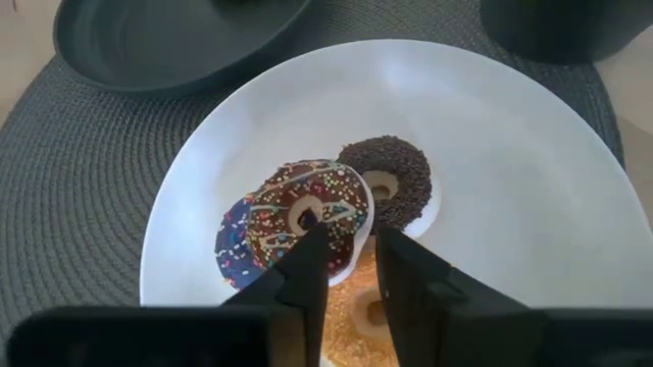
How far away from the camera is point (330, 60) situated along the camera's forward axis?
18.2 centimetres

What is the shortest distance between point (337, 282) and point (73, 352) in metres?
0.083

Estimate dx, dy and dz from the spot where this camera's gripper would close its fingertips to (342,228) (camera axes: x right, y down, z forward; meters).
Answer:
(-0.005, -0.003, 0.002)

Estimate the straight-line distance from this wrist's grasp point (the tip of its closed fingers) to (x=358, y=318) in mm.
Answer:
32

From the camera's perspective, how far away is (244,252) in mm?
130

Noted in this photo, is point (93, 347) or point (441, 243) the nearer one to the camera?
point (93, 347)

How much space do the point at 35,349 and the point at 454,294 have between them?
61 millimetres

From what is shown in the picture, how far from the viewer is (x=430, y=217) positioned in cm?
13.3

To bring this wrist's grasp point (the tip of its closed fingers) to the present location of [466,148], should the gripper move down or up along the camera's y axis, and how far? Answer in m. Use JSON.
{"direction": "up", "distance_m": 0.035}

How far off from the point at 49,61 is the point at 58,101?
0.050 m

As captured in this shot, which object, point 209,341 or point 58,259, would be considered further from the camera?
point 58,259

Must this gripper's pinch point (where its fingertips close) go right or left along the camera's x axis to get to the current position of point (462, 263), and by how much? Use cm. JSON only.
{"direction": "right", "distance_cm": 4.7}

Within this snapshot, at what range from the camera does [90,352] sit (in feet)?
0.119

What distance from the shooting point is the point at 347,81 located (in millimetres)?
186

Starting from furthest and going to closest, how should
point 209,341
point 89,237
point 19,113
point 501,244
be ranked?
1. point 19,113
2. point 89,237
3. point 501,244
4. point 209,341

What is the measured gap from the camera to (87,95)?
23.5 cm

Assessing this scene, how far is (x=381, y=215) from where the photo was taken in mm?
133

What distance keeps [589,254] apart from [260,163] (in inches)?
5.87

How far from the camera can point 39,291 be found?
0.174 m

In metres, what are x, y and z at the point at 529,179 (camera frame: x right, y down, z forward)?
(0.089, -0.001, 0.145)

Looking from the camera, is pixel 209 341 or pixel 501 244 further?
pixel 501 244

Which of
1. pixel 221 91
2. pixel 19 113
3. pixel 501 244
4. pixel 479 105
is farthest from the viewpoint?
pixel 19 113

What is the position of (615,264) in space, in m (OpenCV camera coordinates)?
(0.102, 0.029, 0.115)

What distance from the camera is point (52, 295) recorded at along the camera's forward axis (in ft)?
0.564

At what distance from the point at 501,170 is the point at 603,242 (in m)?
0.047

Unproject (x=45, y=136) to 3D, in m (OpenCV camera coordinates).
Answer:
(-0.192, -0.032, 0.224)

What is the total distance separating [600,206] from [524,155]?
0.035 m
